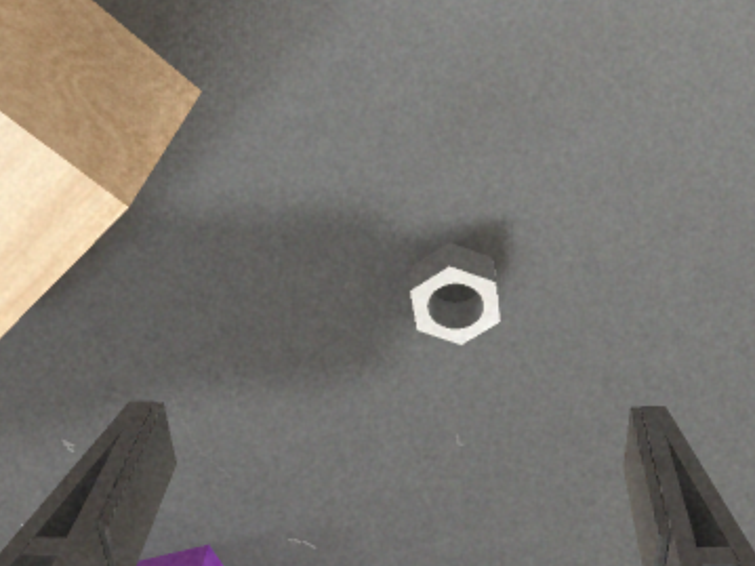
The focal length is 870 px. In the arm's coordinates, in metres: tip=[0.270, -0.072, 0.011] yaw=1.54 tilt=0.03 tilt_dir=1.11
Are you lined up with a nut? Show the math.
Nut: pixel (463, 312)
Going straight down, the gripper lands at: (412, 217)
Error right in the picture ≈ 0.011 m
Error up in the picture ≈ -0.020 m
Picture right, in the arm's axes = (cos(yaw), sin(yaw)) = (cos(1.54), sin(1.54)) = (0.031, 1.000)
Picture up, in the arm's axes = (-sin(yaw), cos(yaw)) = (-1.000, 0.031)
Move = error right · picture right + error up · picture up = 0.011 · (0.031, 1.000) + (-0.020) · (-1.000, 0.031) = (0.020, 0.010) m
Target = tip + move = (0.270, -0.072) + (0.020, 0.010) = (0.290, -0.062) m
Distance to move = √(0.020² + 0.010²) = 0.022 m
Lined up (within 0.02 m)? 0.022 ≥ 0.02, so no
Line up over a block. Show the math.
Block: pixel (17, 144)
Going straight down, the gripper lands at: (412, 217)
Error right in the picture ≈ -0.048 m
Error up in the picture ≈ 0.036 m
Picture right, in the arm's axes = (cos(yaw), sin(yaw)) = (cos(1.54), sin(1.54)) = (0.031, 1.000)
Picture up, in the arm's axes = (-sin(yaw), cos(yaw)) = (-1.000, 0.031)
Move = error right · picture right + error up · picture up = -0.048 · (0.031, 1.000) + 0.036 · (-1.000, 0.031) = (-0.037, -0.047) m
Target = tip + move = (0.270, -0.072) + (-0.037, -0.047) = (0.233, -0.119) m
Distance to move = √((-0.037)² + (-0.047)²) = 0.060 m
Lined up to begin with (within 0.02 m)? 0.060 ≥ 0.02, so no
